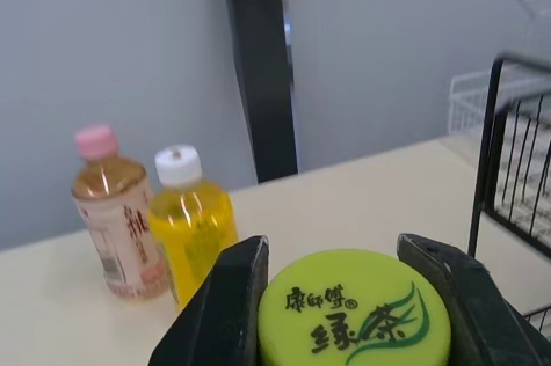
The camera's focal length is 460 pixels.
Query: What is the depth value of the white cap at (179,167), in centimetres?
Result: 29.8 cm
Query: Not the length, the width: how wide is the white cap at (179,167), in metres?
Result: 0.029 m
